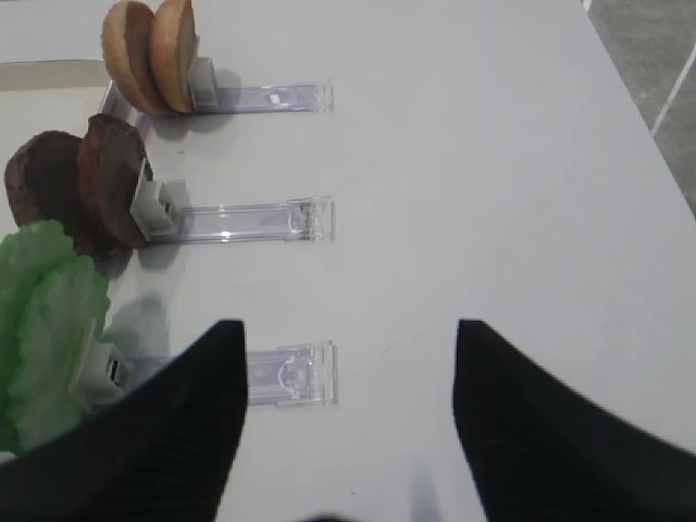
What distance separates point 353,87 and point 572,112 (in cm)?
19.7

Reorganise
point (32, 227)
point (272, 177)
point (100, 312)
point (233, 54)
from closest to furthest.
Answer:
point (32, 227), point (100, 312), point (272, 177), point (233, 54)

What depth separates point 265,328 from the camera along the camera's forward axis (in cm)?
34.7

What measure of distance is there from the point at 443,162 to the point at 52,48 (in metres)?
0.401

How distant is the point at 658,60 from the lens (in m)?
1.789

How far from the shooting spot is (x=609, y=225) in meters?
0.400

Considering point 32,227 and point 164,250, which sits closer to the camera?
point 32,227

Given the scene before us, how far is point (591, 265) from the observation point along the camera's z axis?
378 millimetres

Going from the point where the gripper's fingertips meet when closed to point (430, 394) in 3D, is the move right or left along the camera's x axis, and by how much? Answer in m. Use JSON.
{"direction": "right", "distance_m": 0.048}

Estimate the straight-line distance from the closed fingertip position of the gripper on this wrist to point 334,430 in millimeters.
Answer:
204

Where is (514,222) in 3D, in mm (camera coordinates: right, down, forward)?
(123, -17, 400)

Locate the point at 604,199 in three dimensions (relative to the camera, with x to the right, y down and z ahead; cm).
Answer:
(19.7, -3.5, 41.6)

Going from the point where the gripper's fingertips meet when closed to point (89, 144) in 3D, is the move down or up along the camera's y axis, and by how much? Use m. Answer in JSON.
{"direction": "up", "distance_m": 0.084}

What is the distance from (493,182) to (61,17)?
473 millimetres

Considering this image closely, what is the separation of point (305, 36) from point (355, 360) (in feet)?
1.162

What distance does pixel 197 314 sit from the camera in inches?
13.93

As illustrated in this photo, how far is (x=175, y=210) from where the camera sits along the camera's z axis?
0.391 meters

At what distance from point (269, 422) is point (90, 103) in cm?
33.8

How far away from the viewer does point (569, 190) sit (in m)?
0.421

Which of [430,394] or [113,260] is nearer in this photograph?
[430,394]

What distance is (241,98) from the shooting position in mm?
484

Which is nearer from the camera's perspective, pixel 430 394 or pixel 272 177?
pixel 430 394

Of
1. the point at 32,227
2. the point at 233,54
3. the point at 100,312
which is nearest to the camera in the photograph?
the point at 32,227

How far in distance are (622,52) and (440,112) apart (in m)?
1.662

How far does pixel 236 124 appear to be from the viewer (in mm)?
463

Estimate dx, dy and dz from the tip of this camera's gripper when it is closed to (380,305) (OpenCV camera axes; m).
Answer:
(0.020, 0.016, 0.234)

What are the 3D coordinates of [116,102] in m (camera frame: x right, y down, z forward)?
(-0.199, -0.121, 0.455)
